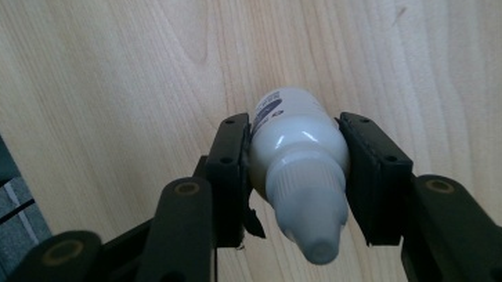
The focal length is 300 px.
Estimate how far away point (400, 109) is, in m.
0.160
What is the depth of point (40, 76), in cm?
15.3
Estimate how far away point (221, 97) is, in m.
0.157
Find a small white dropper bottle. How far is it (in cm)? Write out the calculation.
Location: (295, 158)
Opposite edges: (251, 174), (345, 177)
Size in the image = sqrt((345 - 251)^2 + (177 - 174)^2) = 94 px
Physical size: about 2.5 cm
Distance from the camera = focal length * physical size / size in the image = 300 * 2.5 / 94 = 8.0 cm
